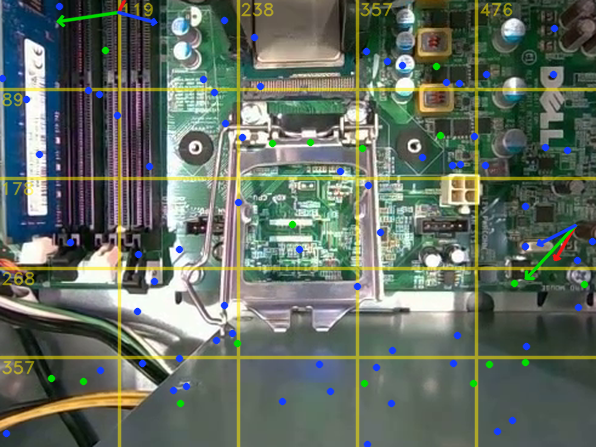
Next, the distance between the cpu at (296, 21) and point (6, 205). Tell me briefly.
It comes to 4.1 inches.
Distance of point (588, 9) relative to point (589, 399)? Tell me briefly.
roughly 4.7 inches
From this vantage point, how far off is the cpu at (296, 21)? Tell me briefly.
Roughly 6.1 inches from the viewpoint.
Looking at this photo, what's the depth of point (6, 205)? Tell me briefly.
The depth is 5.7 inches.
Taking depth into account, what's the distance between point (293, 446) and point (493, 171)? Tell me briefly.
About 4.8 inches.
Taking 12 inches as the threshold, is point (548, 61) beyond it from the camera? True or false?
false
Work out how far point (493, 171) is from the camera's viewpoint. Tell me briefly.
It's about 6.3 inches away.
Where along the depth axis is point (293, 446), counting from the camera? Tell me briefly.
Close to 3.0 inches.
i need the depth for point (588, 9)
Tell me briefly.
It's roughly 5.7 inches from the lens.
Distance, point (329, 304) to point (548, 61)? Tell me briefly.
The distance is about 4.4 inches.
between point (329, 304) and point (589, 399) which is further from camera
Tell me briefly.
Point (329, 304) is further away.
